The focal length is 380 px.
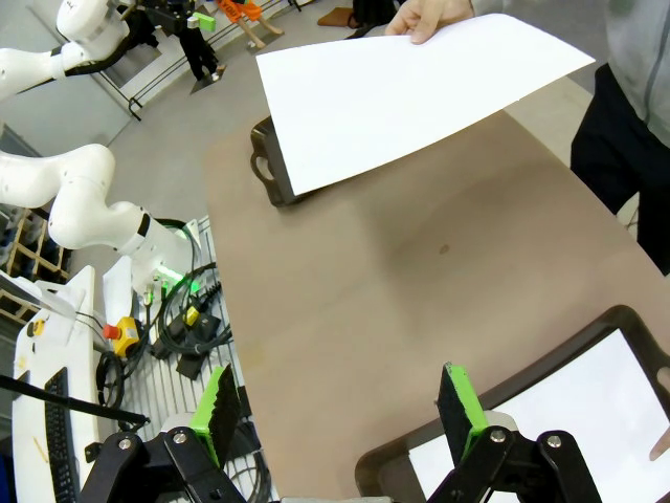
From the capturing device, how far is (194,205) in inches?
90.33

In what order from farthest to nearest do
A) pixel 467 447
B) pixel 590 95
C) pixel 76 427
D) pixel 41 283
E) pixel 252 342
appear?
pixel 590 95 > pixel 41 283 > pixel 76 427 > pixel 252 342 > pixel 467 447

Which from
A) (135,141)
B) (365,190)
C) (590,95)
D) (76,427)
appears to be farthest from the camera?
(135,141)

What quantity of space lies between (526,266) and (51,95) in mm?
4613

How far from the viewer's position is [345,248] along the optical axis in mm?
590

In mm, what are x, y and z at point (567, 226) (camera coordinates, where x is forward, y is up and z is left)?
(458, 51, -320)

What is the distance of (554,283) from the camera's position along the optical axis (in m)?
0.43

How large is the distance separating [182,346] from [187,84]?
3594 mm

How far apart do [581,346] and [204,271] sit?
79.0 centimetres

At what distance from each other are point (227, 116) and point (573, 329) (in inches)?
111.42

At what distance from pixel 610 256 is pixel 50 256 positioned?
12.381 ft

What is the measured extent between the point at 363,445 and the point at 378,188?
15.77 inches

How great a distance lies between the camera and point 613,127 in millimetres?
513

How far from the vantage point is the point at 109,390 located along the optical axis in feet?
2.73

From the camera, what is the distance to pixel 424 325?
1.584 ft

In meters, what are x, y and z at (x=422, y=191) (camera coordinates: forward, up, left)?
(0.582, 0.114, -0.134)

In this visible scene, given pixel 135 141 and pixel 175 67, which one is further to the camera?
pixel 175 67

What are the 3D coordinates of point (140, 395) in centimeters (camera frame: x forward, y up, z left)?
(80.8, -32.6, 48.6)

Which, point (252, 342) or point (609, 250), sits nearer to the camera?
point (609, 250)

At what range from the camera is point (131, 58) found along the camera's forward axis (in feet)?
10.79

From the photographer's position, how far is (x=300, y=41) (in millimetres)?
2858

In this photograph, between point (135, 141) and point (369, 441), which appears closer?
point (369, 441)

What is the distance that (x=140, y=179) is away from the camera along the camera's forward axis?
284.7cm
